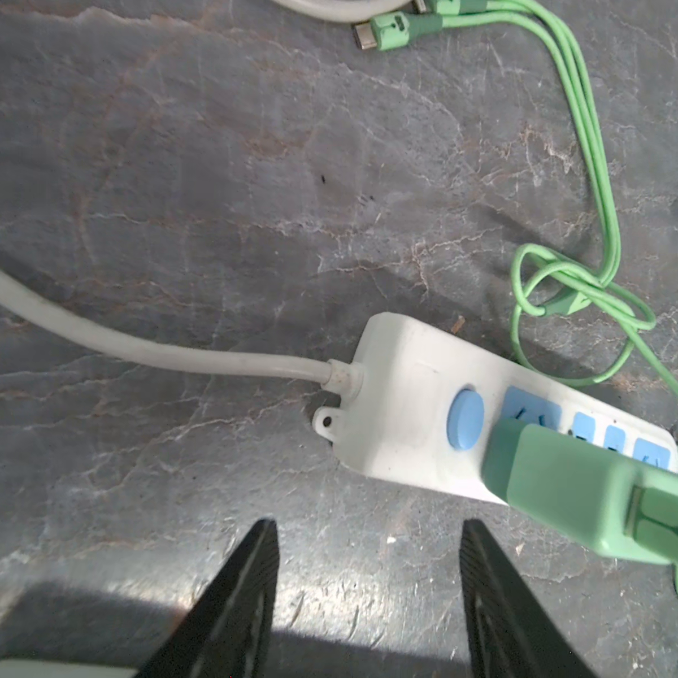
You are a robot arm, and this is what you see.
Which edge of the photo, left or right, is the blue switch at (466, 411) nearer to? Right
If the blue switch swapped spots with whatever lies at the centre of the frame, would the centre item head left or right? Right
